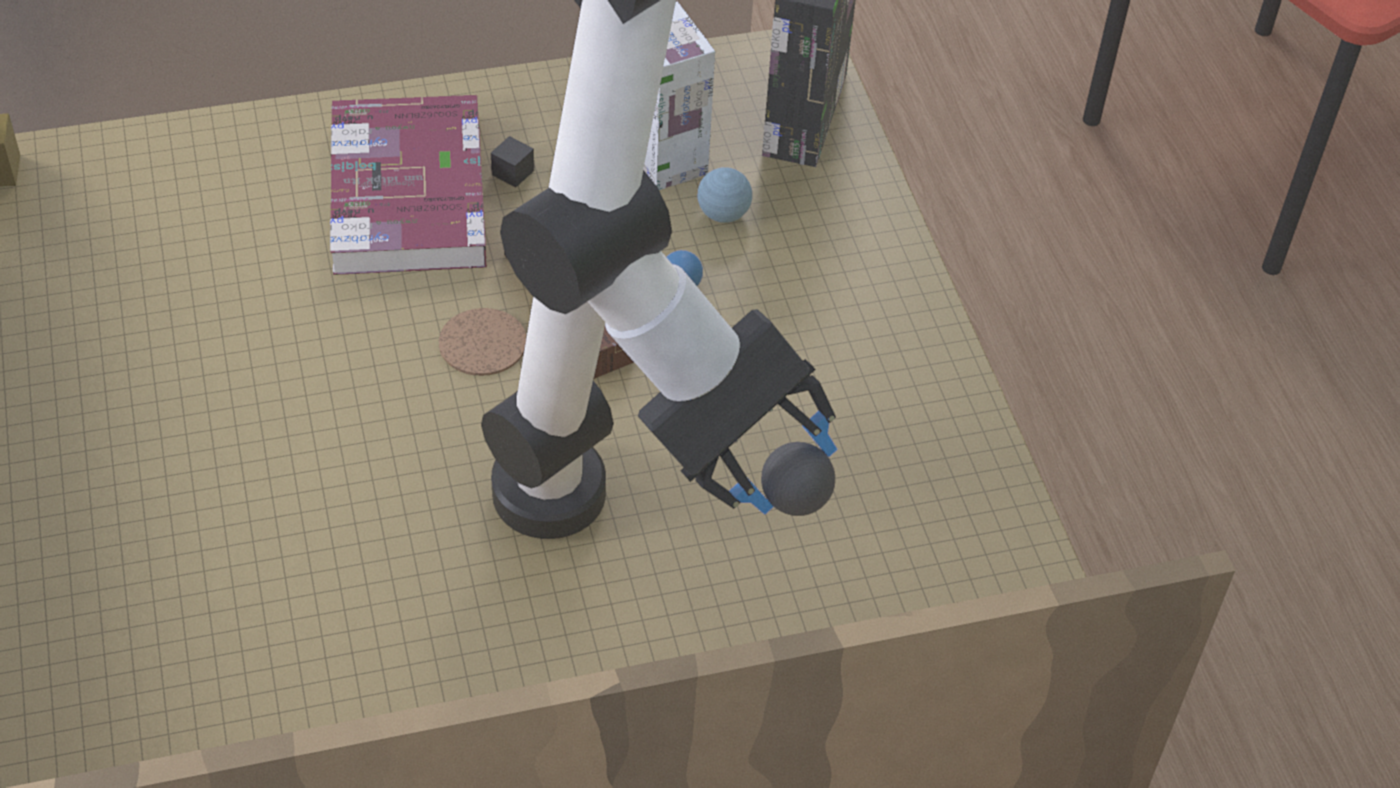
The distance from the camera to the surface at x=1315, y=423 is 2.87m.
In camera coordinates, the ball at x=798, y=478 has a depth of 1.58m.
The distance between the camera and the coaster at x=482, y=341 comes out to 2.07m.
The range from the camera to the book at x=406, y=185 is 2.16m.
The distance from the camera to the surface at x=1298, y=562 is 2.72m.
